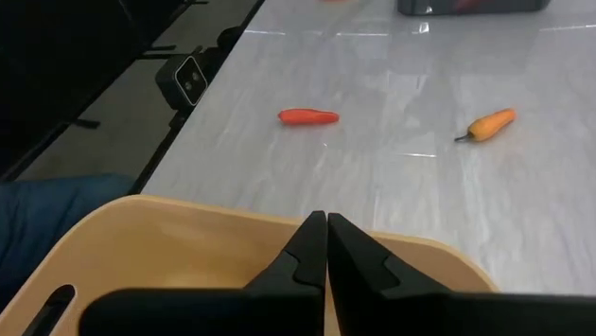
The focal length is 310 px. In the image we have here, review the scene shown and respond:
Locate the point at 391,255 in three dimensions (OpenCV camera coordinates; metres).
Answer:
(0.022, 0.021, 0.073)

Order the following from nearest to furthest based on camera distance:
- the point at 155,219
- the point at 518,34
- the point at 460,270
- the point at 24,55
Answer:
the point at 460,270, the point at 155,219, the point at 518,34, the point at 24,55

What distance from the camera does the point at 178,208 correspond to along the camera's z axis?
0.16m

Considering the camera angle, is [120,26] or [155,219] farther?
[120,26]

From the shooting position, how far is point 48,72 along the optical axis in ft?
5.70

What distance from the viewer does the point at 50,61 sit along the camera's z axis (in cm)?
174.1

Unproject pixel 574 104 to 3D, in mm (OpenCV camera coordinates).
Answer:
(249, -57, 274)

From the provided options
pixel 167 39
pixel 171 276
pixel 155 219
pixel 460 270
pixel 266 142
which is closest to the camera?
pixel 460 270

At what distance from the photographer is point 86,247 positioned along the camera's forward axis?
16.0cm

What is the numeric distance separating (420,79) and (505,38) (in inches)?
4.91

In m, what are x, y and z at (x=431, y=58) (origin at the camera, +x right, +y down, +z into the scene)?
(0.152, -0.125, 0.348)

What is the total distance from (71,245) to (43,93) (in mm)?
2108

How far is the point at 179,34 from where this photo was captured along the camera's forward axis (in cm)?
241.0

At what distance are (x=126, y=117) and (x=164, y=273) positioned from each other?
6.154 feet

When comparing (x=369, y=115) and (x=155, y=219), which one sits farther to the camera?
(x=369, y=115)

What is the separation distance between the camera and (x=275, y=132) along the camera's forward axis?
0.999ft

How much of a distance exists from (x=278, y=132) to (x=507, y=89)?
22.8 cm

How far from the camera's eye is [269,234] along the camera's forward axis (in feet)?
0.50

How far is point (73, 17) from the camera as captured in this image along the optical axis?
5.996 feet

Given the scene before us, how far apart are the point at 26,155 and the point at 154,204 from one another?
2.04m

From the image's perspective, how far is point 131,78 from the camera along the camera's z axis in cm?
208.3

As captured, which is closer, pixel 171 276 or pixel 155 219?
pixel 155 219

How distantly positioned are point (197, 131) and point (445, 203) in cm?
24.4
